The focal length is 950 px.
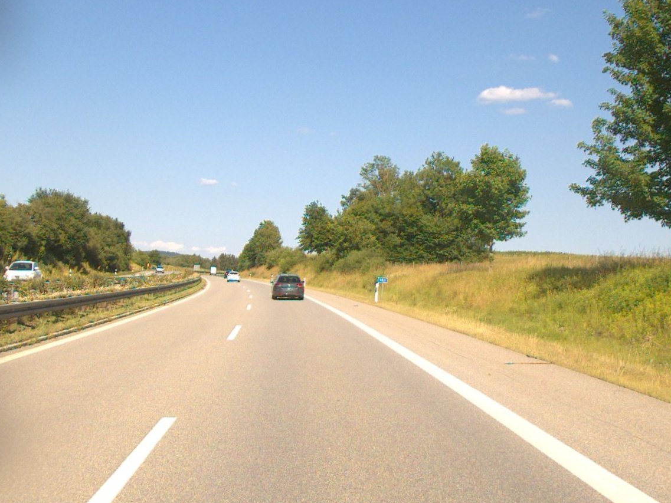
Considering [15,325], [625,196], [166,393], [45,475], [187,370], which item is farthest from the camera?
[625,196]

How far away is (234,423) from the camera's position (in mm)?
9892

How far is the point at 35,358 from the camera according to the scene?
17.4 metres

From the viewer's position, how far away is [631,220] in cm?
3431

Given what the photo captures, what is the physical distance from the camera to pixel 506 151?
60499 mm

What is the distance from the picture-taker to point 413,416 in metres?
10.5

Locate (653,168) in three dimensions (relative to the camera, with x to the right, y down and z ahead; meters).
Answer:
(11.19, -2.77, 33.86)

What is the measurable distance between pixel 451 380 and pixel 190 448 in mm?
6325

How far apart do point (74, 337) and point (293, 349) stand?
683 centimetres

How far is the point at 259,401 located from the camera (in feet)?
38.4

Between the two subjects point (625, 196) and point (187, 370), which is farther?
point (625, 196)

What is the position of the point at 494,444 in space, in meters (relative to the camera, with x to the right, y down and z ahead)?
(1.47, 1.70, 8.83)

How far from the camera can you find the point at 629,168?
3103cm

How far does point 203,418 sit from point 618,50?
28059 mm

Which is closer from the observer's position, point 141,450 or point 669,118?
point 141,450

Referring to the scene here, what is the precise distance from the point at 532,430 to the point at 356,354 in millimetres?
9258

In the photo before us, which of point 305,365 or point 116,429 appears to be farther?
point 305,365

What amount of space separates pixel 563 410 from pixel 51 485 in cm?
627

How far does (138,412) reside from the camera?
10.6 meters

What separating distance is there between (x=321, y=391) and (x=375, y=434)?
3459 millimetres

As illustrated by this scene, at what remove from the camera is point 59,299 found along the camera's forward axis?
87.7 ft

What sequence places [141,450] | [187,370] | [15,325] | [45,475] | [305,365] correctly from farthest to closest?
[15,325] > [305,365] > [187,370] > [141,450] > [45,475]

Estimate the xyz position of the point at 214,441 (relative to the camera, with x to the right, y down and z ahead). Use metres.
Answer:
(-1.13, 1.70, 8.88)
